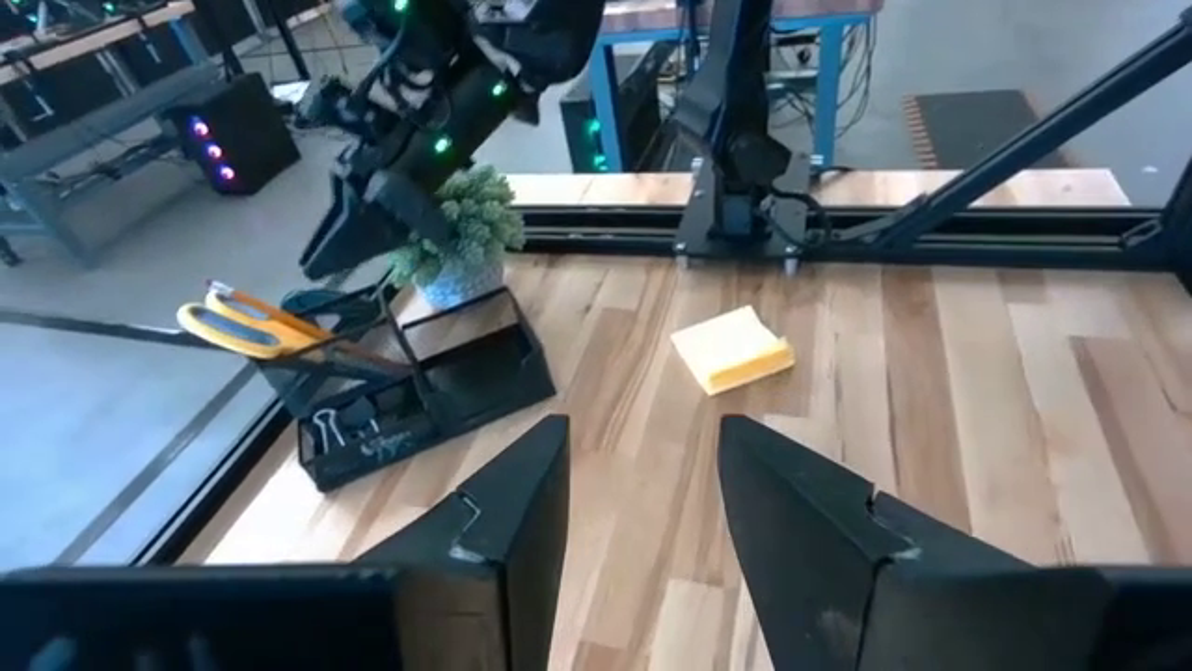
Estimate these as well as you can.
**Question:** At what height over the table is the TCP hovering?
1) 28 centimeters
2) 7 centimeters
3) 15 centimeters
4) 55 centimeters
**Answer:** 1) 28 centimeters

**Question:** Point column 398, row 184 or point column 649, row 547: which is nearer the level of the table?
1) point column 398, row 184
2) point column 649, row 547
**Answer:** 2) point column 649, row 547

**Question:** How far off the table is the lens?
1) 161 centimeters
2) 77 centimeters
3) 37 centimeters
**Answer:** 3) 37 centimeters

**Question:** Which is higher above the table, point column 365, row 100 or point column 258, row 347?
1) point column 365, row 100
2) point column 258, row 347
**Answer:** 1) point column 365, row 100

